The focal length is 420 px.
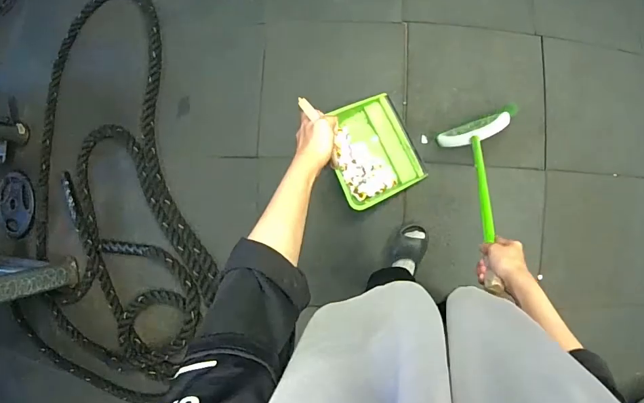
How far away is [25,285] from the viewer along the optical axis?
3.757 feet

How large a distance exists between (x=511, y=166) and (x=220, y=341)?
48.18 inches

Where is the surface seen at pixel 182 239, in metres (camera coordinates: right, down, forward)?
(-0.479, 0.129, 1.372)

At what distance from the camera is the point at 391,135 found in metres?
1.32

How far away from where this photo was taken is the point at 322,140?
1.771 ft

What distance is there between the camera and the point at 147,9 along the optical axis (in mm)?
1393

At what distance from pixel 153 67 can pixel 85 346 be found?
3.655ft

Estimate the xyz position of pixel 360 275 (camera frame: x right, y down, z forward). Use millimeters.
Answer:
(118, 231, 1284)

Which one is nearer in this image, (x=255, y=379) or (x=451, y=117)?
(x=255, y=379)

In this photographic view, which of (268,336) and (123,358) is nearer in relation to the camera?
(268,336)

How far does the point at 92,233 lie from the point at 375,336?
1379 millimetres

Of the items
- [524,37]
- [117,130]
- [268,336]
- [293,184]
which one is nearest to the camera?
[268,336]

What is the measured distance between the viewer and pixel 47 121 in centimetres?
143.0

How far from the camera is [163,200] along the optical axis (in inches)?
54.28

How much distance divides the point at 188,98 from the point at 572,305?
1545 mm

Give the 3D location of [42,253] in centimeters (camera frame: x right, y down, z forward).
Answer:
(-114.7, 20.9, 142.0)

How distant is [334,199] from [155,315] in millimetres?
761

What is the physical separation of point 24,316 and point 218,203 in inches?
42.18

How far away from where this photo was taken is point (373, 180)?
4.352 ft

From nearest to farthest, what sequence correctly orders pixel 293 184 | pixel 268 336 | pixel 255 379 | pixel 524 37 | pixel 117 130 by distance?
pixel 255 379 → pixel 268 336 → pixel 293 184 → pixel 524 37 → pixel 117 130

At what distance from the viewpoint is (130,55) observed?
140.9cm

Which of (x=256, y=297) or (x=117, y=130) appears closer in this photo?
(x=256, y=297)

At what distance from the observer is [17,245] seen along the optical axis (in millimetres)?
1447
